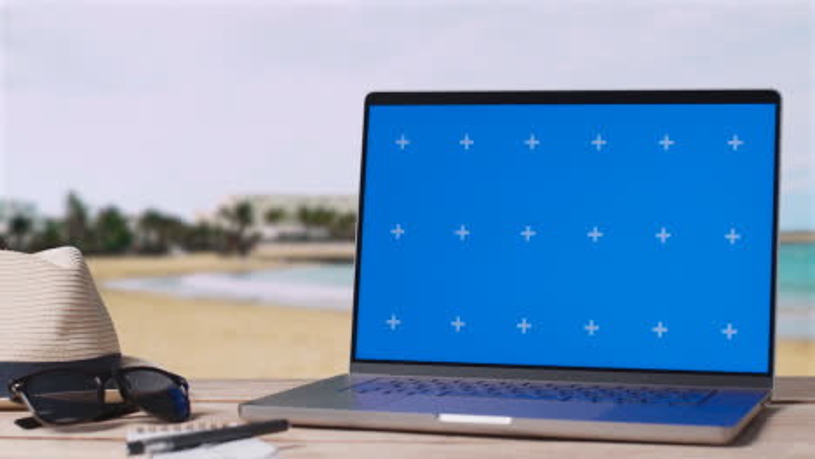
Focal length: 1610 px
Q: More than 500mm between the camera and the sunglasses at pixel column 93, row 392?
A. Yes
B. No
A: A
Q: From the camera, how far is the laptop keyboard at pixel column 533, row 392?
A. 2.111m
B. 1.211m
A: B
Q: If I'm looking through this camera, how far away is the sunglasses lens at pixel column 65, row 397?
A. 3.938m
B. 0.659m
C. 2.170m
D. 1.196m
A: D
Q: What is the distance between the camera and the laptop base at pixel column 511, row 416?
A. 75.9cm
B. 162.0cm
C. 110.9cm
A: C
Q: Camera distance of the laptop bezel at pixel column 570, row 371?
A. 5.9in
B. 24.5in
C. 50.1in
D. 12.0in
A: C
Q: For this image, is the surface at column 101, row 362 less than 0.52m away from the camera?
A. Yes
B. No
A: B
